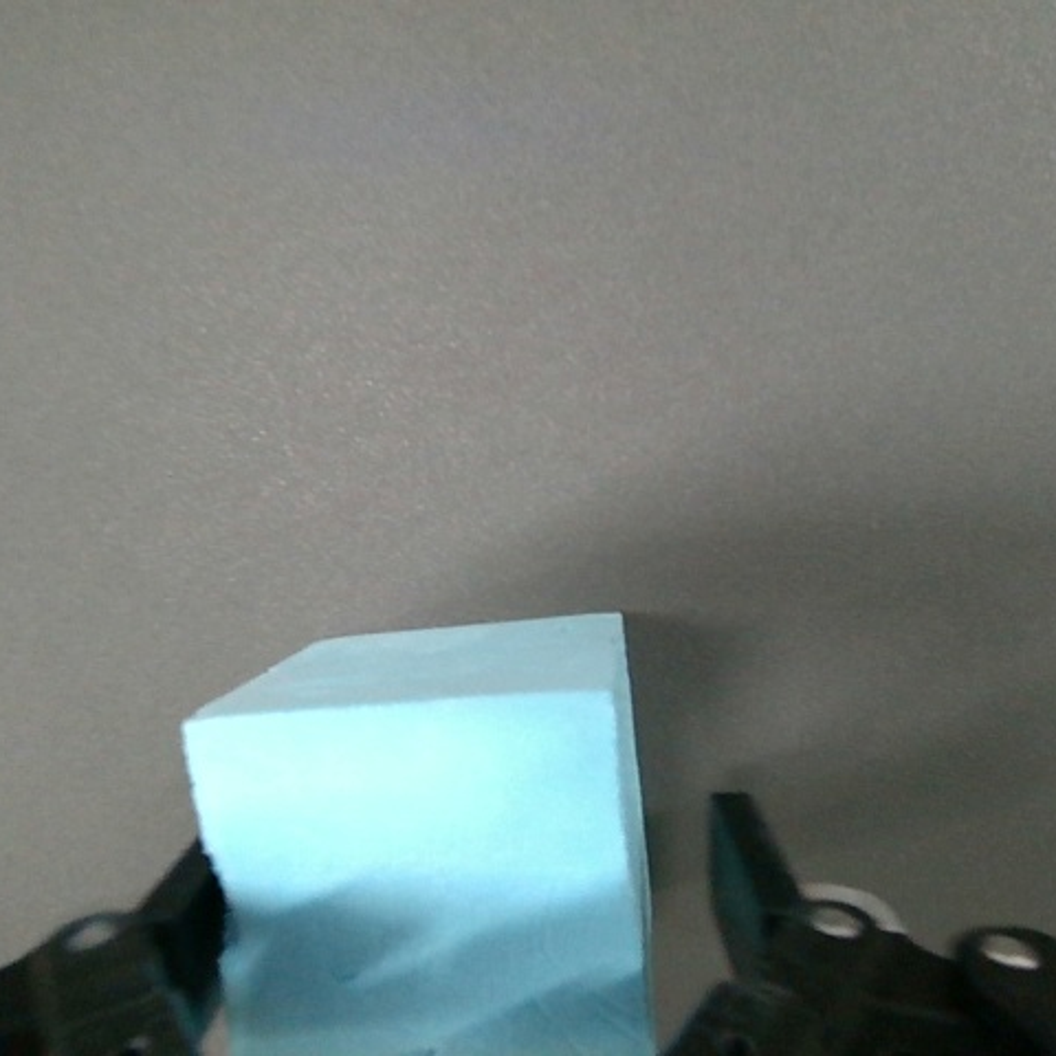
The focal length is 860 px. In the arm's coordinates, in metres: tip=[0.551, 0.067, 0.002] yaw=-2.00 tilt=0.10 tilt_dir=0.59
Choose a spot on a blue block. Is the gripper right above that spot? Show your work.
Blue block: at (425, 837)
Going straight down, the gripper lands at: (494, 859)
Gap right in the picture ≈ -0.001 m
Gap up in the picture ≈ 0.022 m
Picture right, in the arm's axes = (cos(yaw), sin(yaw)) = (cos(-2.00), sin(-2.00)) = (-0.416, -0.909)
Picture up, in the arm's axes = (-sin(yaw), cos(yaw)) = (0.909, -0.416)
Move = gap right × picture right + gap up × picture up = -0.001 × (-0.416, -0.909) + 0.022 × (0.909, -0.416) = (0.020, -0.008) m
Target = tip + move = (0.551, 0.067) + (0.020, -0.008) = (0.571, 0.059) m
Length of the move = √(0.020² + (-0.008)²) = 0.022 m
Lined up (within 0.02 m)? 0.022 ≥ 0.02, so no
